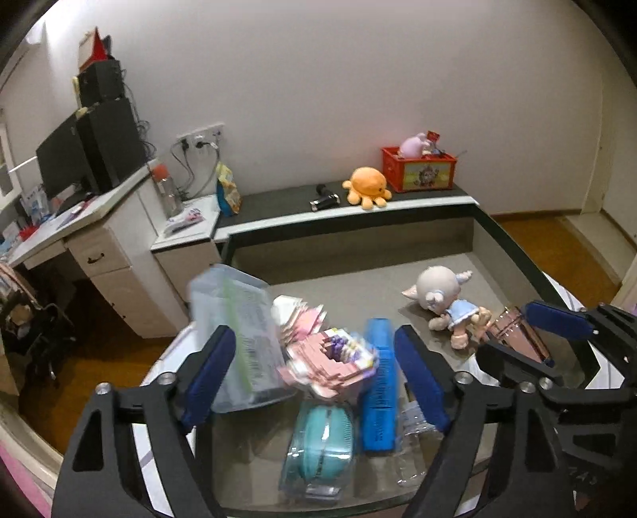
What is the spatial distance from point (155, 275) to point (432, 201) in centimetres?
124.1

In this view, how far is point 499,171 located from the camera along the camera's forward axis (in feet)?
3.972

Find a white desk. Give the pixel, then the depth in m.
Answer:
[104,235], 0.628 m

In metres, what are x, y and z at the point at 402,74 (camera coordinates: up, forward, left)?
(0.891, 0.854, -0.430)

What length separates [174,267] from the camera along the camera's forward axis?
3.102 ft

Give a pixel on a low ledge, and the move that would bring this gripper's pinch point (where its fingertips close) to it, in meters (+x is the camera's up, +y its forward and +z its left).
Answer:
(279, 203), offset (0.294, 0.936, 0.146)

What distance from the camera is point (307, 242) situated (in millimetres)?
244

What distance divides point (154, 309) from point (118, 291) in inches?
7.41

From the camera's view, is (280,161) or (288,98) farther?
(280,161)

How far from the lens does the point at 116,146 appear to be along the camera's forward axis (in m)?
0.678

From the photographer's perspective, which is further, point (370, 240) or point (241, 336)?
point (370, 240)

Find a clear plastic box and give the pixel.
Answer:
(239, 339)

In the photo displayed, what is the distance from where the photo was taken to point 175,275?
3.207 feet

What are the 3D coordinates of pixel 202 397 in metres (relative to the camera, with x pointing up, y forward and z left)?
(-0.049, 0.072, 0.039)

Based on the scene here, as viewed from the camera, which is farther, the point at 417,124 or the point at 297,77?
the point at 417,124

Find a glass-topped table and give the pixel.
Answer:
(350, 295)

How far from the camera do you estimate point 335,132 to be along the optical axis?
40.95 inches

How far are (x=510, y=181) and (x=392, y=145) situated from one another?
1027 millimetres

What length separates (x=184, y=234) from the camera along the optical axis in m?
0.907

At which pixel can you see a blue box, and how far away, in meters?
[380, 383], 0.144 meters

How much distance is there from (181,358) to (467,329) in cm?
25.3

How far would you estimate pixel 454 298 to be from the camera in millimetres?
174

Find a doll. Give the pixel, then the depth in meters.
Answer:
(442, 303), 0.172 meters
